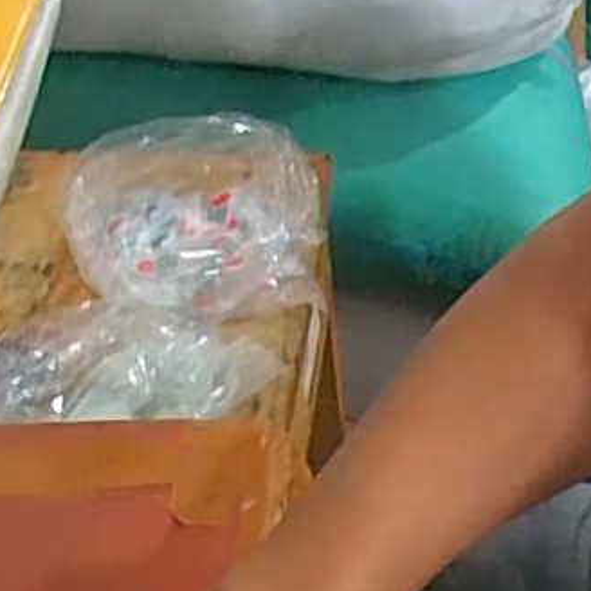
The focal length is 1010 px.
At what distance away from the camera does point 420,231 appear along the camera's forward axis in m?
1.25

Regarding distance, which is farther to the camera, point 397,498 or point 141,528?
point 141,528

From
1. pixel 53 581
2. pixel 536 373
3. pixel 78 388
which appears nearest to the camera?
pixel 536 373

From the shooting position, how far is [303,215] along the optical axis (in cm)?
79.0

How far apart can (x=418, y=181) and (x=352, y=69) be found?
18.1 cm

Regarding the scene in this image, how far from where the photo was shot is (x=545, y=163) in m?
1.29

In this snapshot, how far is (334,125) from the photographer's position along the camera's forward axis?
1.18 m

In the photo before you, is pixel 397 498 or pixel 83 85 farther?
pixel 83 85

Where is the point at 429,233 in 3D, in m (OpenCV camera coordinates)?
(0.167, -0.078, 1.258)

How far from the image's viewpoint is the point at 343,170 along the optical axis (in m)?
1.20

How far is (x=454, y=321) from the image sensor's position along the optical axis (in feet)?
1.38

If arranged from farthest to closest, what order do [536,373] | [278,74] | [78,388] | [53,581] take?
[278,74]
[78,388]
[53,581]
[536,373]

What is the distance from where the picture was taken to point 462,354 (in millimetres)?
410

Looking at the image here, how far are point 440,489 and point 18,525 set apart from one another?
21.4 cm

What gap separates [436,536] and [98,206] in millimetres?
502

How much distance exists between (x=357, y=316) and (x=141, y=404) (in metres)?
0.60

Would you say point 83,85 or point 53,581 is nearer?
point 53,581

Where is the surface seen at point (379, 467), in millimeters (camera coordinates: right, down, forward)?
(34, 69, 410)

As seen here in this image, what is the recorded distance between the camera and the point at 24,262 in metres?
0.86

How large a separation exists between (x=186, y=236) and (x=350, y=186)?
432 millimetres

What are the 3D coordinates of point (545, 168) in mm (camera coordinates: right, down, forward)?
(318, -162, 1288)

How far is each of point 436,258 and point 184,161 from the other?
0.52 meters

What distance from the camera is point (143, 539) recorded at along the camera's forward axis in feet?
1.61
